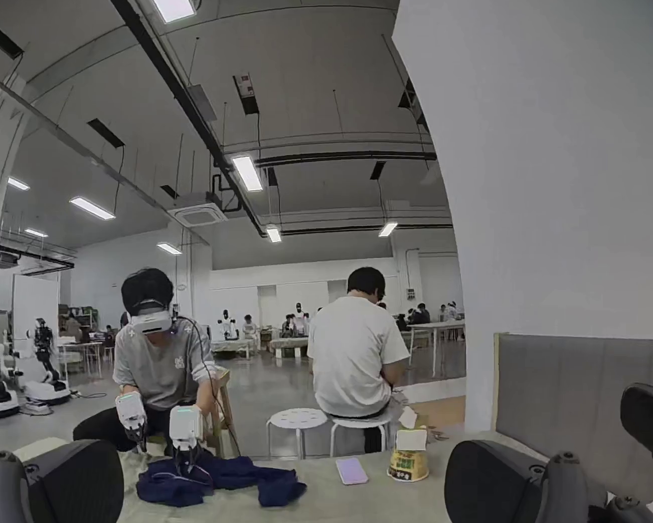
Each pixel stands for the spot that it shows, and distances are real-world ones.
Query: how far away is pixel (481, 121) from pixel (222, 102)
Result: 5.4 m
Query: Next: pixel (398, 304) or pixel (171, 155), which is closer to the camera?
Result: pixel (171, 155)
Query: Depth order question: does pixel (222, 102) come after pixel (200, 494) going away from the camera? (yes/no)
Result: yes
Query: How much farther off is pixel (420, 289) than pixel (187, 375)?
Result: 8.2 m
Query: Pixel (398, 304) and pixel (200, 494): distance?
Result: 8.9 m
Query: What's the depth to pixel (481, 121)?
Result: 1.1 m
